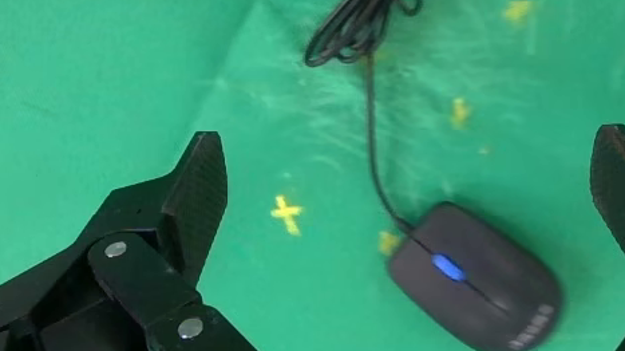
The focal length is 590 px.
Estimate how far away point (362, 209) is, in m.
0.302
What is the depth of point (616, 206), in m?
0.137
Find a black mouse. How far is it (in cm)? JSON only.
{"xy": [475, 280], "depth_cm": 31.4}
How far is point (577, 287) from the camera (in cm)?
34.9
